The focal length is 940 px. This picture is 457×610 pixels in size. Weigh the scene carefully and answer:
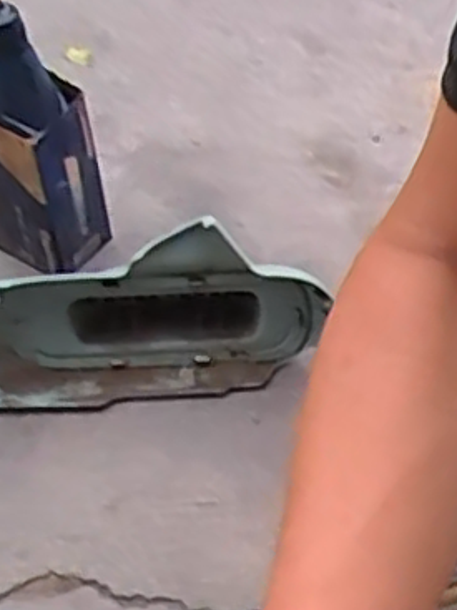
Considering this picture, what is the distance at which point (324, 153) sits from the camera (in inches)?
31.37

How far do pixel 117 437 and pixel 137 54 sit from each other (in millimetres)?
441

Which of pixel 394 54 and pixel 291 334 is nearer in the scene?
pixel 291 334

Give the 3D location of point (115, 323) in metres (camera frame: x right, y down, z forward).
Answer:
(-0.078, 0.013, 0.647)

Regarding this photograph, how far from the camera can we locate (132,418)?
609mm

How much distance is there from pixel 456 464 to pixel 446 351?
4.3 centimetres

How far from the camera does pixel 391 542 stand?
1.105ft

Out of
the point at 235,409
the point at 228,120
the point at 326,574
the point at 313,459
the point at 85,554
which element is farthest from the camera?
the point at 228,120

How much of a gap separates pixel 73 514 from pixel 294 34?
537 mm

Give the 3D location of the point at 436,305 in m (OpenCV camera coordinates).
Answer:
(0.079, 0.000, 0.363)

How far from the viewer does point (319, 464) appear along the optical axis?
359mm

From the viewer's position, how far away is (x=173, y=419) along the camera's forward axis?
608 millimetres

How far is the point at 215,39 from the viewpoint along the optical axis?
90.8cm

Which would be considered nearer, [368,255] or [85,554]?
[368,255]

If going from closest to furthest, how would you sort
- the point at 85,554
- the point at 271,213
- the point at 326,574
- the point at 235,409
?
the point at 326,574
the point at 85,554
the point at 235,409
the point at 271,213

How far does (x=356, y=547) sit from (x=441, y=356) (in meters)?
0.080

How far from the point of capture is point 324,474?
355mm

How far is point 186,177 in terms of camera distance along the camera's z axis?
768 millimetres

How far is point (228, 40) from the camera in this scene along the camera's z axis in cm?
90.8

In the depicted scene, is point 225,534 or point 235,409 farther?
point 235,409

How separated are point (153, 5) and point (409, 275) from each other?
0.671 m

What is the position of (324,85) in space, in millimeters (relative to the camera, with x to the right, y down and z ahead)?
(84, -190, 858)

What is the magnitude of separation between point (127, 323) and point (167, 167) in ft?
0.586
